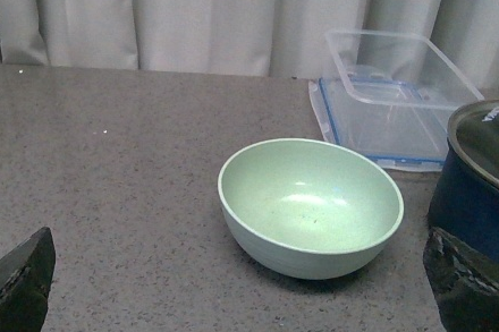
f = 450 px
Q1. How far apart are the jaw tips and the green bowl at [312, 209], in cm?
A1. ~31 centimetres

